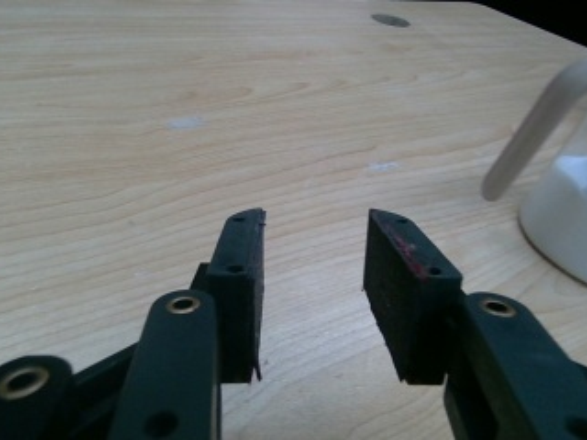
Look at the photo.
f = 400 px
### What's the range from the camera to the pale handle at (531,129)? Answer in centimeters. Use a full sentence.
The depth of the pale handle at (531,129) is 18.5 centimeters.

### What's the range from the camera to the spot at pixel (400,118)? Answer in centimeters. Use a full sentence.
The depth of the spot at pixel (400,118) is 30.2 centimeters.

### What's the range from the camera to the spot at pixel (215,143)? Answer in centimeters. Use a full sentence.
The depth of the spot at pixel (215,143) is 23.7 centimeters.

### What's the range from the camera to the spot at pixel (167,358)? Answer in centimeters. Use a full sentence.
The depth of the spot at pixel (167,358) is 5.5 centimeters.

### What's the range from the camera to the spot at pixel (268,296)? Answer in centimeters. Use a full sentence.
The depth of the spot at pixel (268,296) is 16.3 centimeters.

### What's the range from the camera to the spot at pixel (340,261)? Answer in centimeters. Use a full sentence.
The depth of the spot at pixel (340,261) is 18.3 centimeters.

